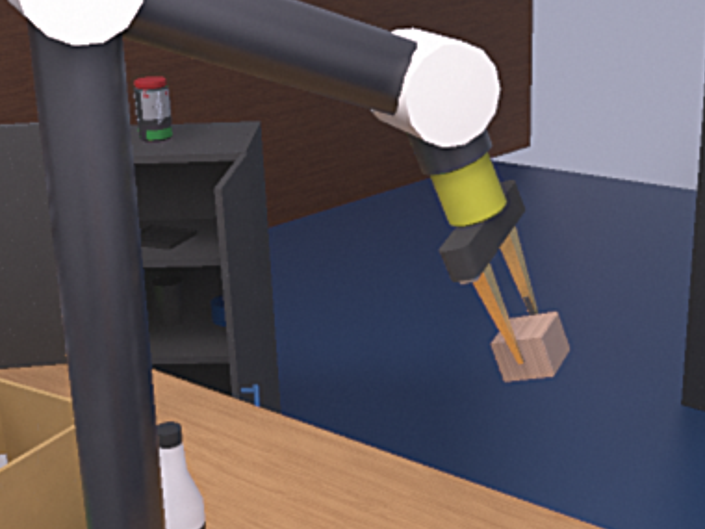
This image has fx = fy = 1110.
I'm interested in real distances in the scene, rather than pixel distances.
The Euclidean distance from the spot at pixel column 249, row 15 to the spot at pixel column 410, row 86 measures 152 mm.
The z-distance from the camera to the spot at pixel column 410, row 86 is 915 mm.
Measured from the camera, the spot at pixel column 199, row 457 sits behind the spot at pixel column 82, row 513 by 228 mm.
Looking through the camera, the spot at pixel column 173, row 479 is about 1183 mm away.
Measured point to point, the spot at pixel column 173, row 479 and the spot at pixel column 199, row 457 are 400 mm apart.
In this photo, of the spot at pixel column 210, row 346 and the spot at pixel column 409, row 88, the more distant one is the spot at pixel column 210, row 346.
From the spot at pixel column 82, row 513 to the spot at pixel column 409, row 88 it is 731 mm.
